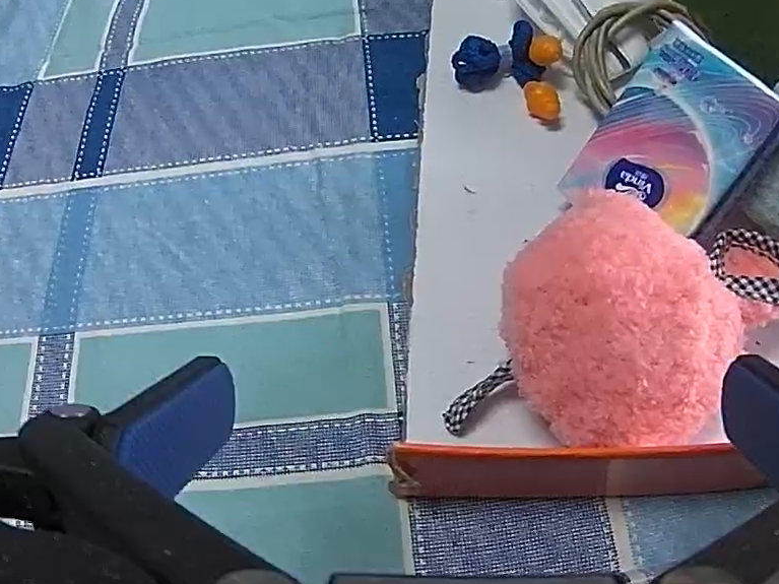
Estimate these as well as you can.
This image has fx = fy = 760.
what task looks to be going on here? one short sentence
The gripper seems to be picking up or placing items in the box, though the exact task isn't clear.
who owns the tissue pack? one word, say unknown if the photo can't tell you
Unknown
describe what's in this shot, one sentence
A gripper is over a checked tablecloth and a white tray-like box holding a fluffy pink item, a colorful Vinda pack, a coiled cable and a small blue and orange item.
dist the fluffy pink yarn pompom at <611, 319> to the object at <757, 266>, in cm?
6.7 centimetres
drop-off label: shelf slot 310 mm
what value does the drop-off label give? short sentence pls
The drop-off label gives 310 mm.
